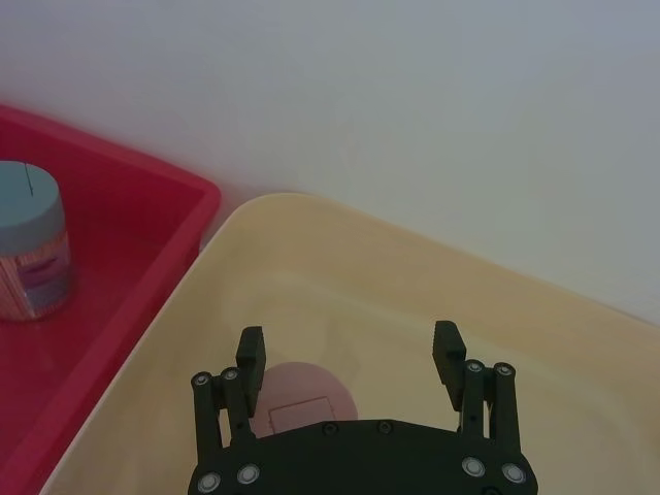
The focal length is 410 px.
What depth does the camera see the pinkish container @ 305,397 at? Around 16.9 cm.
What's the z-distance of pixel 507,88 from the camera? Around 20.7 cm.
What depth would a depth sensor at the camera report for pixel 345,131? Around 24.5 cm.
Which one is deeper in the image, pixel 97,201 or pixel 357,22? Pixel 97,201.
